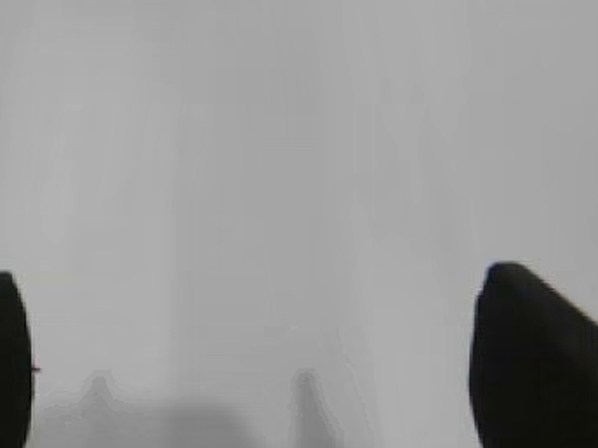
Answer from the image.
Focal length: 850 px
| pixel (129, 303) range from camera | 31.0 centimeters. |
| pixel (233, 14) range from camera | 38.7 centimeters. |
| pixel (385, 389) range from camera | 30.4 centimeters. |
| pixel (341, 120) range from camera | 36.1 centimeters. |
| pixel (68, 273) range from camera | 31.4 centimeters. |
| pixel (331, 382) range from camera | 30.3 centimeters. |
